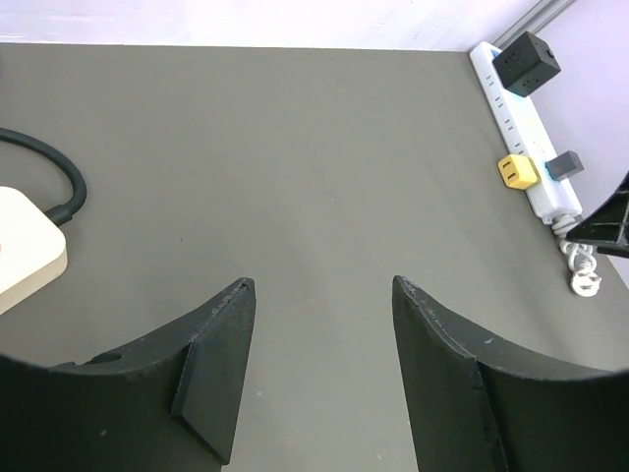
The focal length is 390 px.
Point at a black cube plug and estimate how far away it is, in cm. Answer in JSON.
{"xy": [526, 62], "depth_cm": 57.8}
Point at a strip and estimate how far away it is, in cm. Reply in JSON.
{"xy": [521, 123], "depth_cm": 58.4}
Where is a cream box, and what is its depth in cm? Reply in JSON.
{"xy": [25, 256], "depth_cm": 18.9}
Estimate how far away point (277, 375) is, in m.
0.255
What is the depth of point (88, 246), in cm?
22.7
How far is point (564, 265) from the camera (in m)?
0.519
